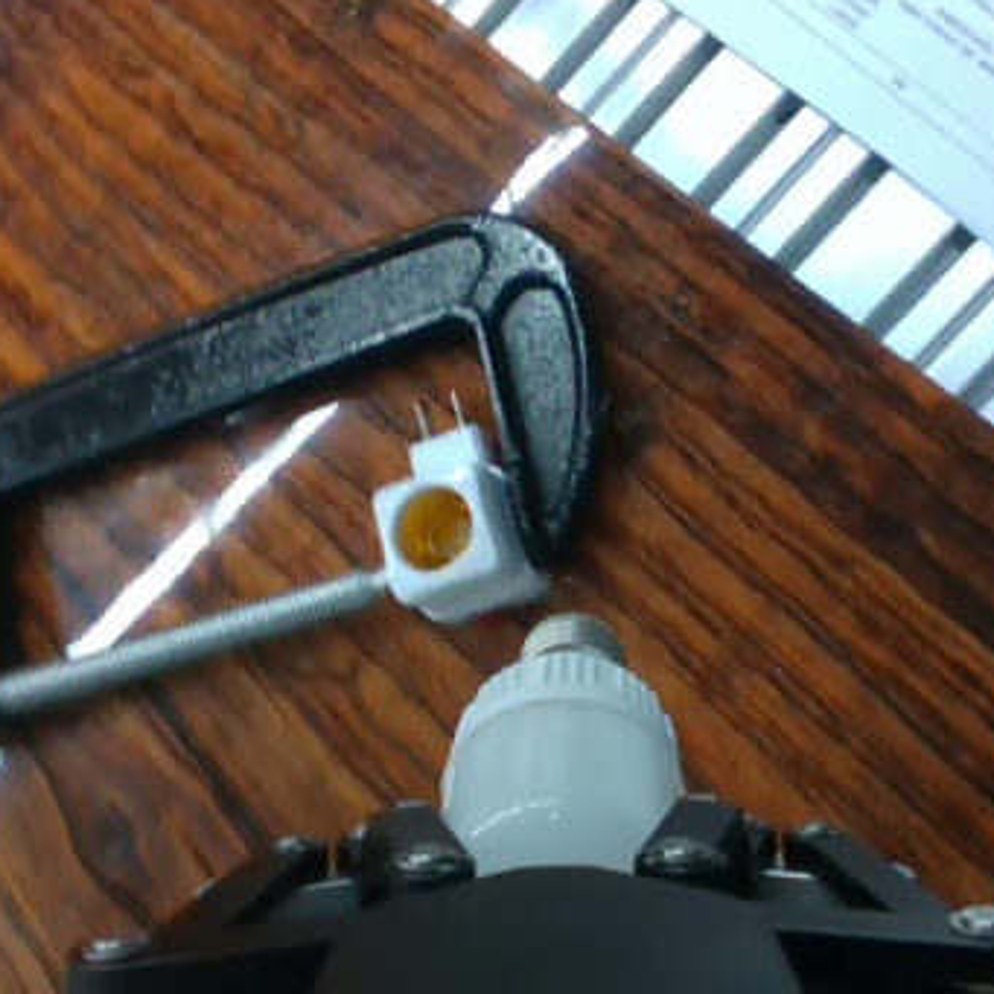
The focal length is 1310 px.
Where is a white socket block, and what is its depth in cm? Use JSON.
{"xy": [491, 581], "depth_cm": 43.4}
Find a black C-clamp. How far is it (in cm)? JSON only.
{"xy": [464, 278], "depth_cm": 47.8}
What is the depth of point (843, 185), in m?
0.460
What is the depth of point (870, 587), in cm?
42.6
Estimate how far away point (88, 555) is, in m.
0.522
